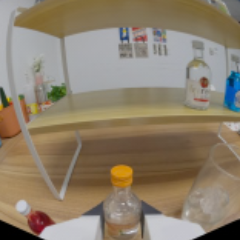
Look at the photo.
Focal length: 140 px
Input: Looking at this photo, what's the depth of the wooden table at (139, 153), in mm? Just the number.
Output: 340
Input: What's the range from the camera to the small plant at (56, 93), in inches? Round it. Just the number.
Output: 48
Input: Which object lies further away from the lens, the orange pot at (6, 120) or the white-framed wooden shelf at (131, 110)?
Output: orange pot
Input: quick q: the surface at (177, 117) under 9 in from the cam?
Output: yes
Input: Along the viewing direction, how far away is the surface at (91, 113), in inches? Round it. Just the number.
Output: 7
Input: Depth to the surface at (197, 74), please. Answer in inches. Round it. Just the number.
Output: 6
